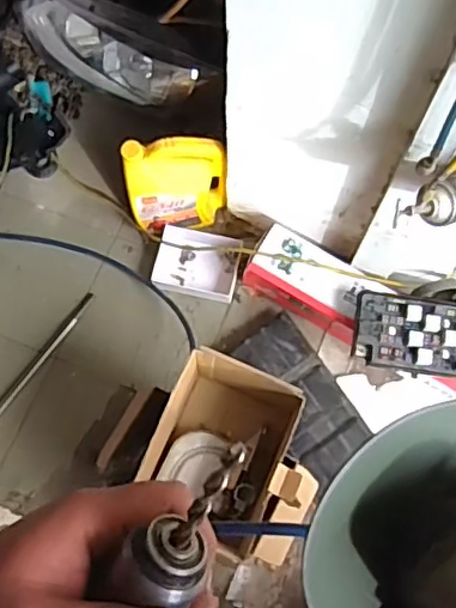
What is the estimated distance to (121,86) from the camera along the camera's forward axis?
161.2cm

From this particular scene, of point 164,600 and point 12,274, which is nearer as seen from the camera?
point 164,600

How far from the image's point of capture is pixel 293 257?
1.402m

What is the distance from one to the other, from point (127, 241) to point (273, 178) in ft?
1.324

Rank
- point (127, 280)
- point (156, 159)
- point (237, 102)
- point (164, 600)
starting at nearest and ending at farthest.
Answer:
point (164, 600), point (237, 102), point (156, 159), point (127, 280)

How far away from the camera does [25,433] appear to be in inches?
56.56

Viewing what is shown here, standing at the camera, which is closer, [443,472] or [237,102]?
[443,472]

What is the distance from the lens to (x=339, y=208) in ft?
4.294

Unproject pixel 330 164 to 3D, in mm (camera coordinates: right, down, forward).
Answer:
(180, -244, 1188)

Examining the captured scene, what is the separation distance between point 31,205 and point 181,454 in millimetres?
740

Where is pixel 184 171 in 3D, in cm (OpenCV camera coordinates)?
(-8.7, -26.6, 136.5)

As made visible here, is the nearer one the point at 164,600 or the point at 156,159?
the point at 164,600

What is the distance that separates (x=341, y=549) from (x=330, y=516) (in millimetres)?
14

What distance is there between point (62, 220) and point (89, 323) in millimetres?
271

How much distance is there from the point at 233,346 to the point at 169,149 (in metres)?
0.438

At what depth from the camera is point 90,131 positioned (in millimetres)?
1608

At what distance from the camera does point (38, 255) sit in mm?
1510

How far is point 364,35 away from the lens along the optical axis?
33.47 inches

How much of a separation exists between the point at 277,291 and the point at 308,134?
0.410m

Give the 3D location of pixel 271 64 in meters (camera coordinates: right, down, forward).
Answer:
(0.063, -0.351, 0.990)

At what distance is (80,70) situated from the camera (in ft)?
5.327

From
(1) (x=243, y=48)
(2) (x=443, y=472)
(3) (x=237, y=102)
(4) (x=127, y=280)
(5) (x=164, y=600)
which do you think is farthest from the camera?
(4) (x=127, y=280)

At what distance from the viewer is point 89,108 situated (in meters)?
1.614
